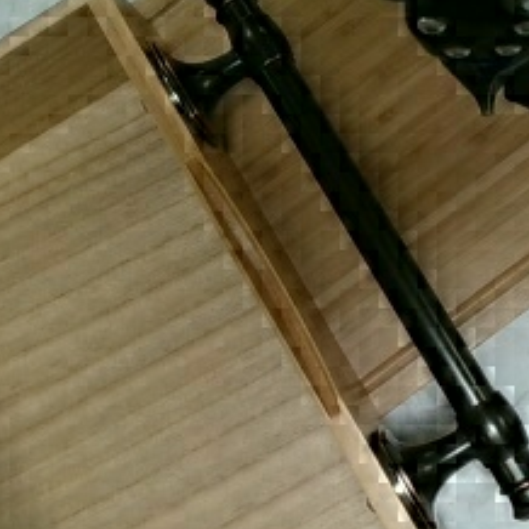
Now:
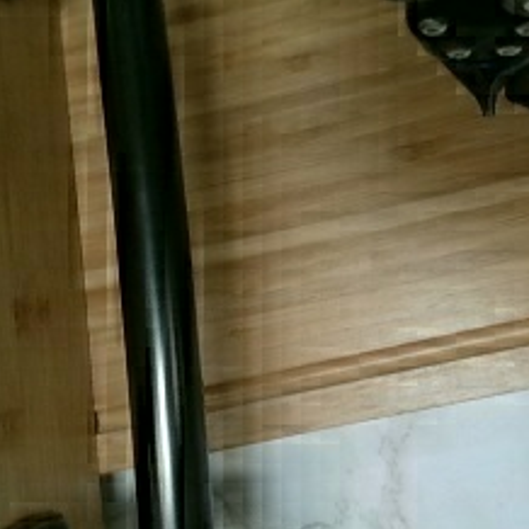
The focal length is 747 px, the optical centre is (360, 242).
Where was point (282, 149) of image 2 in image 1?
[402, 169]
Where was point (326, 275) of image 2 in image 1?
[464, 232]
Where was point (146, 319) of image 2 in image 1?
[396, 279]
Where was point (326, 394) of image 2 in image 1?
[498, 302]
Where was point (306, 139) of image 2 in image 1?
[414, 157]
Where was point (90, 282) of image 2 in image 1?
[319, 303]
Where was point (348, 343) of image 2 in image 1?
[497, 266]
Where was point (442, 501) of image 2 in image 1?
out of view
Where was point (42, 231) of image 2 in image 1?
[291, 274]
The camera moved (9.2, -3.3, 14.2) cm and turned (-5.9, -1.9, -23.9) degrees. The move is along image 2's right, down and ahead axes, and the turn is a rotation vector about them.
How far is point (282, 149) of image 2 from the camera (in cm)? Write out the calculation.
Same point in image 1: (402, 169)
Lens distortion: small
Without the rotation = (402, 169) rotated by (5.9, 1.9, 23.9) degrees = (469, 121)
Disparity in x = 469 − 282 = 187 px
Pixels from centre = 469 − 360 = 109 px
Depth = (focal length × move right − pixels from centre × move ahead) ÷ disparity = (747 × 9.2 − 109 × 14.2) ÷ 187 = (6872.4 − 1547.8) ÷ 187 = 5324.6 ÷ 187 = 28.5 cm
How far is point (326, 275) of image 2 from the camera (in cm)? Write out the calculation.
Same point in image 1: (464, 232)
Lens distortion: small
Without the rotation = (464, 232) rotated by (5.9, 1.9, 23.9) degrees = (500, 205)
Disparity in x = 500 − 326 = 174 px
Pixels from centre = 500 − 360 = 140 px
Depth = (focal length × move right − pixels from centre × move ahead) ÷ disparity = (747 × 9.2 − 140 × 14.2) ÷ 174 = (6872.4 − 1988) ÷ 174 = 4884.4 ÷ 174 = 28.1 cm
